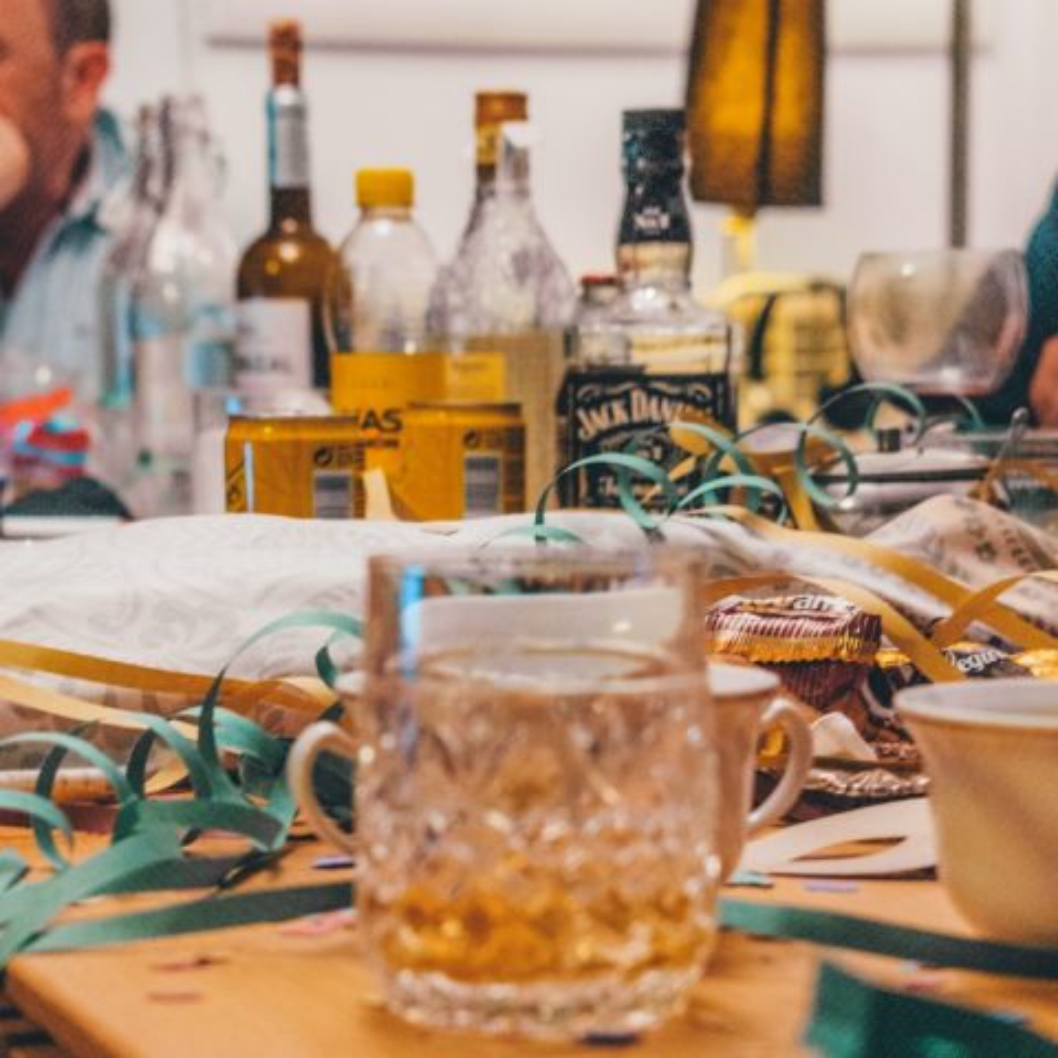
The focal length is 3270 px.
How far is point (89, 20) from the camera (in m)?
2.02
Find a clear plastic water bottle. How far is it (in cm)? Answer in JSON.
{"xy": [382, 318], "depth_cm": 176.5}
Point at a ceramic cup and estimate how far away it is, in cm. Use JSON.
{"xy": [739, 752], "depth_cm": 96.7}
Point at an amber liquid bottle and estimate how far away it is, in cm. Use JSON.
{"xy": [283, 252], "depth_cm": 188.1}
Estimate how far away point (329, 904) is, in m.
0.98
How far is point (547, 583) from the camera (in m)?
0.93
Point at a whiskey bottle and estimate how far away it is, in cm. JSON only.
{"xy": [646, 331], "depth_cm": 149.3}
